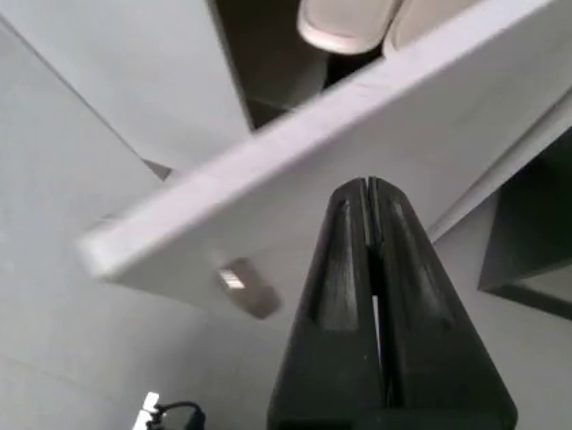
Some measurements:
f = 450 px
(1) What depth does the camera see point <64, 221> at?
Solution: About 40.1 in
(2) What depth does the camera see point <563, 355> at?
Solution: About 33.4 in
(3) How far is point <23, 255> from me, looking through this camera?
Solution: About 39.8 in
